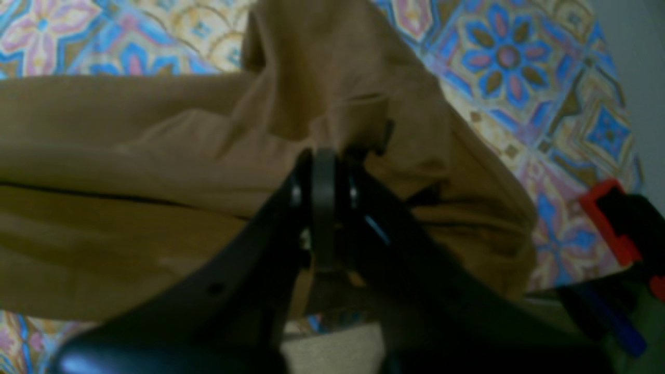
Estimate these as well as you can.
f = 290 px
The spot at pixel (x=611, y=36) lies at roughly 212 mm from the camera.
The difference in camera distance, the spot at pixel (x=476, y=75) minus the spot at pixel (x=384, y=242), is 121 mm.
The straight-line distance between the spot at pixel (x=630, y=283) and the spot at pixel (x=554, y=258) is 56 mm.
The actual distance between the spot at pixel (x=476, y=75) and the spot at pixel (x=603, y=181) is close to 114 mm.
